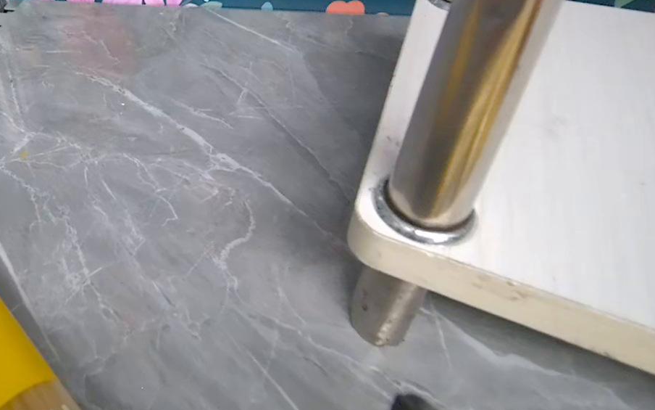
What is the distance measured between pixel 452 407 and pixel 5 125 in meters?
0.269

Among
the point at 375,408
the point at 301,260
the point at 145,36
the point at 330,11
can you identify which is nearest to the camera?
the point at 375,408

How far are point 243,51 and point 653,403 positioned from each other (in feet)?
0.887

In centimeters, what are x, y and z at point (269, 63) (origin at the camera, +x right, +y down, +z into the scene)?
(-4.2, -9.5, 35.2)

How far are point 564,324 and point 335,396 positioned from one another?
77mm

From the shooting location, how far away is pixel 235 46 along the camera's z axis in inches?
14.31

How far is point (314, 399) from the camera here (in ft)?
0.659

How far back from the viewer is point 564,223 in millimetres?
191

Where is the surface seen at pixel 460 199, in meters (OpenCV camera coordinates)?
(0.036, -0.003, 0.170)

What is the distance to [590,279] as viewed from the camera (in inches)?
6.97

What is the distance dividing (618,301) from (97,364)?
170 millimetres

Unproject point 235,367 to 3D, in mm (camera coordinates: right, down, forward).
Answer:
(-38, 60, 200)

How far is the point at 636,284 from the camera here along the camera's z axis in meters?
0.179

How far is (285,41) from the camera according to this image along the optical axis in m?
0.376

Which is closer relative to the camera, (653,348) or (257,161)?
(653,348)

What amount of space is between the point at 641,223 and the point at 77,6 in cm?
39.1

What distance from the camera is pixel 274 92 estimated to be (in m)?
0.329

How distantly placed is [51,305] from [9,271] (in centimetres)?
2.9

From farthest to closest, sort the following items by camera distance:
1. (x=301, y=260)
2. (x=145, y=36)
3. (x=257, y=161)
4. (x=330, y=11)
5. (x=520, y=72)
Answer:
1. (x=330, y=11)
2. (x=145, y=36)
3. (x=257, y=161)
4. (x=301, y=260)
5. (x=520, y=72)

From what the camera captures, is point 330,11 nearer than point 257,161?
No

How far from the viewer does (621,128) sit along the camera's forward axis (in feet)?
0.767

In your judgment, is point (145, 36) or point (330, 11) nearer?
point (145, 36)

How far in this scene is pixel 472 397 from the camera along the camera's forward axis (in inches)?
8.56
